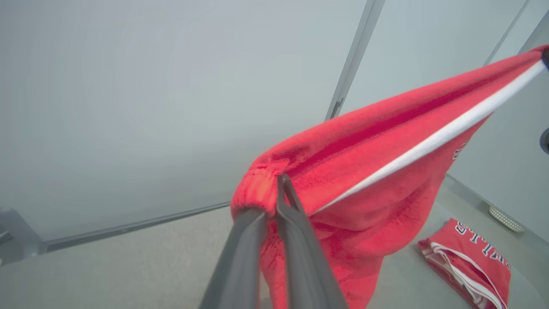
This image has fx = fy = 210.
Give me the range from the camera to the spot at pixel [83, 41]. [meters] 0.282
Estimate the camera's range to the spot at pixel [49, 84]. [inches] 11.5
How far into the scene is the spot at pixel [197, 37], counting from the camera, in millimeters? 343
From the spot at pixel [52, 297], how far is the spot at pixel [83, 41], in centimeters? 37.5
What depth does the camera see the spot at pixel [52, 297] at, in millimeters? 287
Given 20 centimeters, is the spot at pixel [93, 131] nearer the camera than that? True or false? False.
